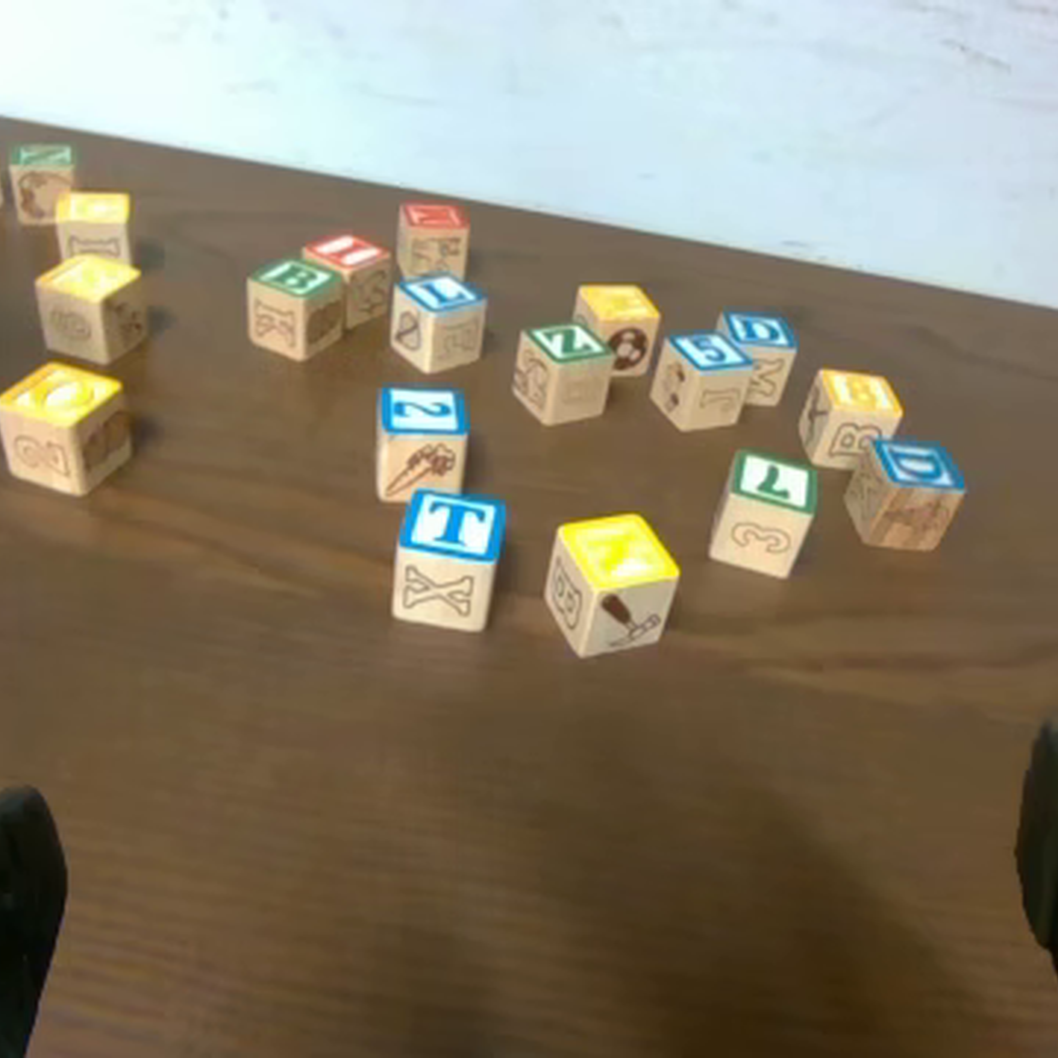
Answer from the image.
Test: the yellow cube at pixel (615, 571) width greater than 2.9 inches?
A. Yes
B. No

B. No

